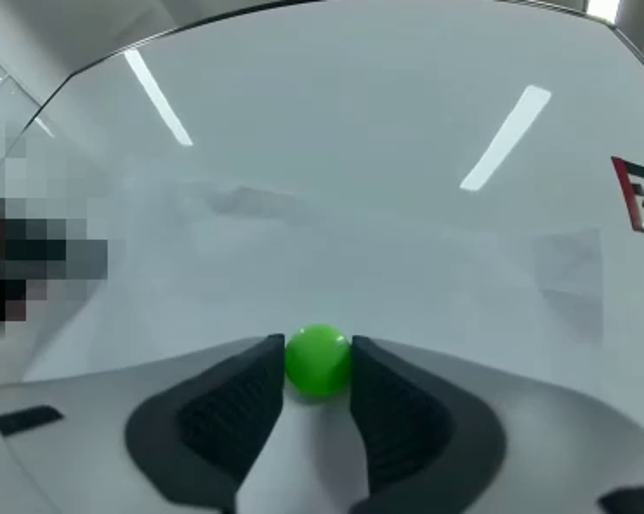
Q1. Depth to the green magnet at (x=316, y=360), please. Measure in inches.
A1. around 4.6 inches

Q2. I need to know: is the spot at (x=325, y=243) nearer the camera than the spot at (x=269, y=169) is? Yes or no?
A2. yes

Q3. Would you say the spot at (x=131, y=334) is behind the spot at (x=184, y=9), depth-wise, from the camera's view? Yes or no?
A3. no

Q4. Let me check the distance from the spot at (x=131, y=334) to the green magnet at (x=316, y=360). Measure in inches.
A4. around 4.4 inches

